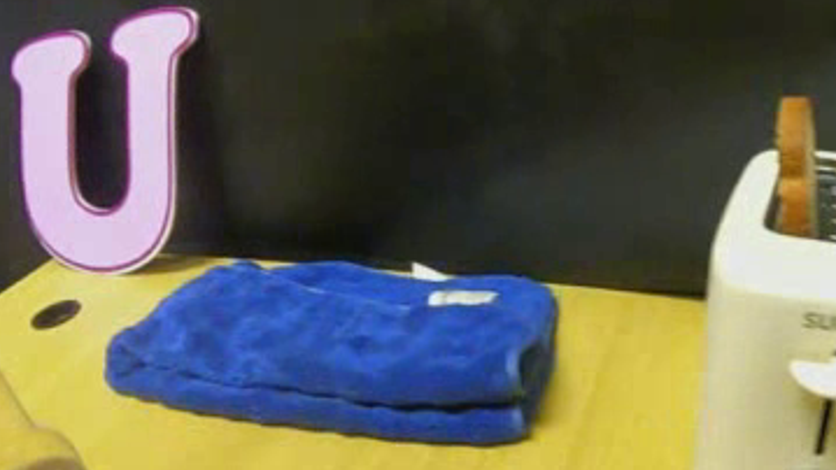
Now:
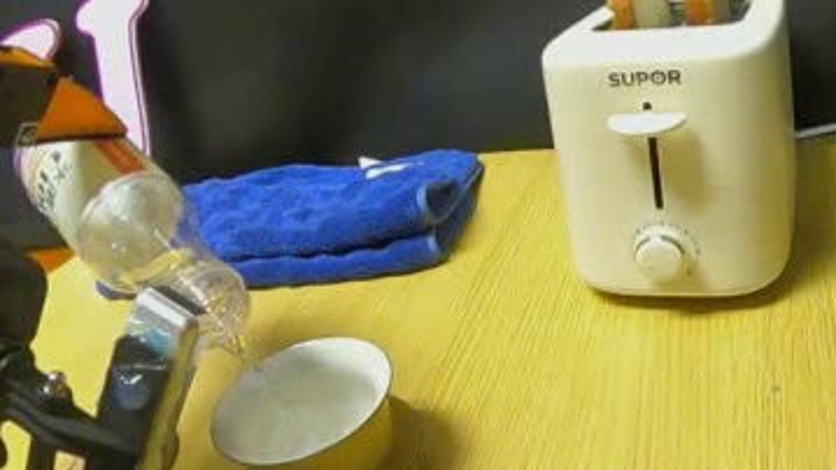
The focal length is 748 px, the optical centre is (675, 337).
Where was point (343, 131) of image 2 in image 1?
[395, 225]
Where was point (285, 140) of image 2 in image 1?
[326, 223]
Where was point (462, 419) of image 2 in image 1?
out of view
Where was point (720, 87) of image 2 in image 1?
out of view
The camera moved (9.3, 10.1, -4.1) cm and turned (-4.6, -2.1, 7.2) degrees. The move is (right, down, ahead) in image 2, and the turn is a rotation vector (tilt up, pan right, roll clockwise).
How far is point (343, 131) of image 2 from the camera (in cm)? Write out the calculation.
Match in image 1: (395, 225)
Lens distortion: too large to triangulate
Depth by eye: about 67.4 cm
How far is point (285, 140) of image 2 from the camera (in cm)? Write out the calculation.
Match in image 1: (326, 223)
Lens distortion: too large to triangulate
Depth by eye: about 68.3 cm
